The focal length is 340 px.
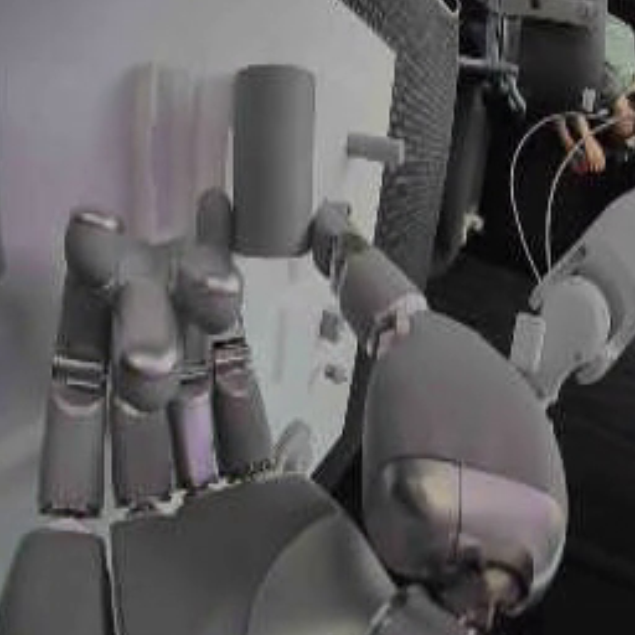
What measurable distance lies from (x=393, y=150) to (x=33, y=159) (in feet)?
0.693

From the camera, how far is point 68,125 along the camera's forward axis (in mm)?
83

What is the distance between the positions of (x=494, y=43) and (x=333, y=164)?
109.2cm

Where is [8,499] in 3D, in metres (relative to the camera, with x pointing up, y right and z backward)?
(-0.063, -0.121, -0.090)

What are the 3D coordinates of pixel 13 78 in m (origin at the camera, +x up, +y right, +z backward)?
(0.057, -0.091, -0.062)

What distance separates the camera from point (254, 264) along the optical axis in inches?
7.51

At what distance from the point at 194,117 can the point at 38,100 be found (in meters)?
0.061

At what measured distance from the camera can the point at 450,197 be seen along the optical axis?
121.6 cm

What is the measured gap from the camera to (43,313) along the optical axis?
93mm

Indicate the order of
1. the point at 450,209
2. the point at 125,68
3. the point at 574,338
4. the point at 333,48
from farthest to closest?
the point at 450,209, the point at 574,338, the point at 333,48, the point at 125,68

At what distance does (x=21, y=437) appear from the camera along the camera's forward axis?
0.305ft

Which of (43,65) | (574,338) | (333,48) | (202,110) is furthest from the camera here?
(574,338)

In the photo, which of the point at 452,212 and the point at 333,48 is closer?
the point at 333,48

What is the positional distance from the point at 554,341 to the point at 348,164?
10.05 inches

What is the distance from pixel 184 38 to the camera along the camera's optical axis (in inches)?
4.29

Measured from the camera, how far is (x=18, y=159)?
0.236ft

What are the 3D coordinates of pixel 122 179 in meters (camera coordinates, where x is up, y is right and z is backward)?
(0.041, -0.073, -0.107)

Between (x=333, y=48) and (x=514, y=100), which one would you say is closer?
(x=333, y=48)

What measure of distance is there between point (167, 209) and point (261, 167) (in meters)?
0.045

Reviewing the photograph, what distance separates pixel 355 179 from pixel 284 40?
13.1 cm

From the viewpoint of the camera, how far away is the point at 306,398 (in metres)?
0.313

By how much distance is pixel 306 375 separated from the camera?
29.6 cm

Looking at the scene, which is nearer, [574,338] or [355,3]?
[355,3]
